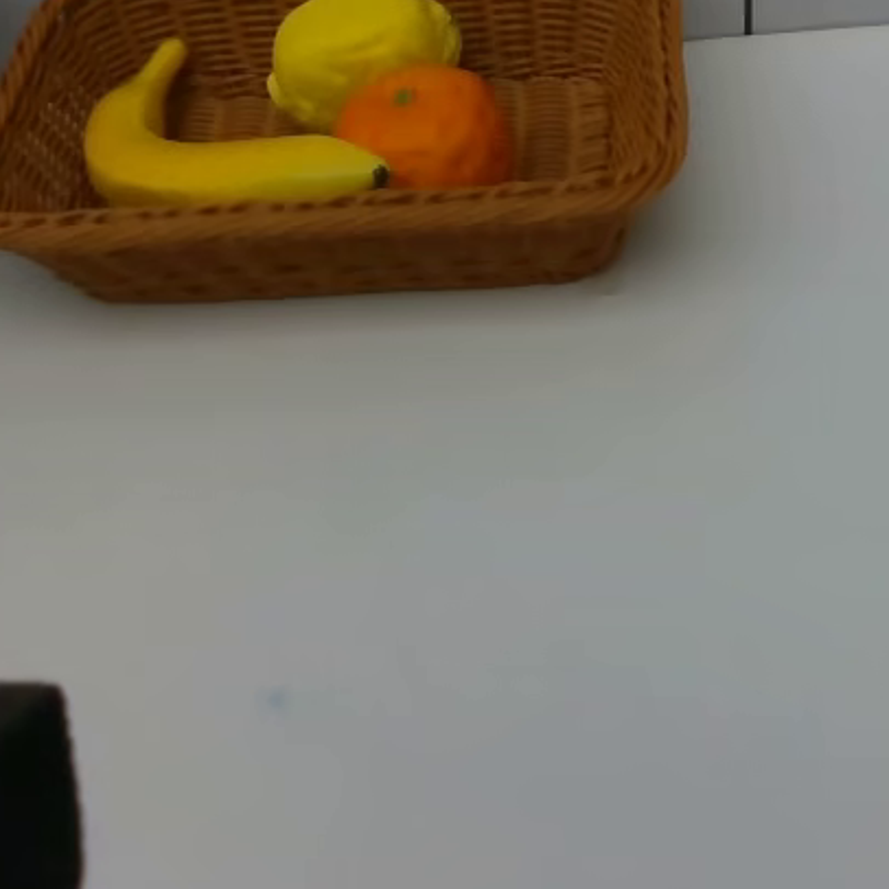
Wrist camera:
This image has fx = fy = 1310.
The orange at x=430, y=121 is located 440 mm from the end effector's fingertips.
